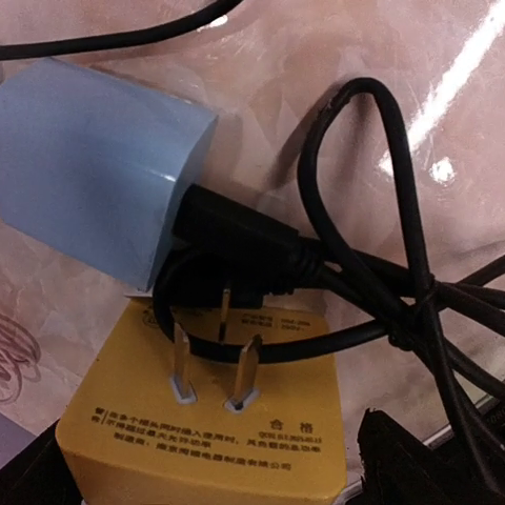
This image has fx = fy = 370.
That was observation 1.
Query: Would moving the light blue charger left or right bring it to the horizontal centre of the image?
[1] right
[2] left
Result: 1
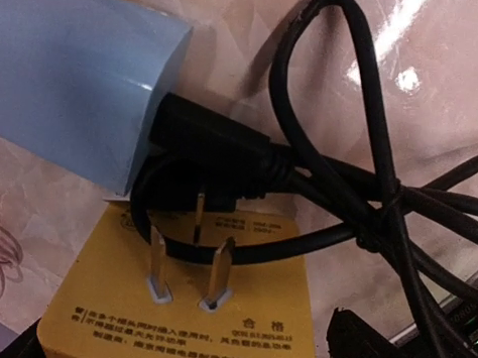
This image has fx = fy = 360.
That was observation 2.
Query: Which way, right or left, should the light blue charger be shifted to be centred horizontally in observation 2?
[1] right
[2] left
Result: 1
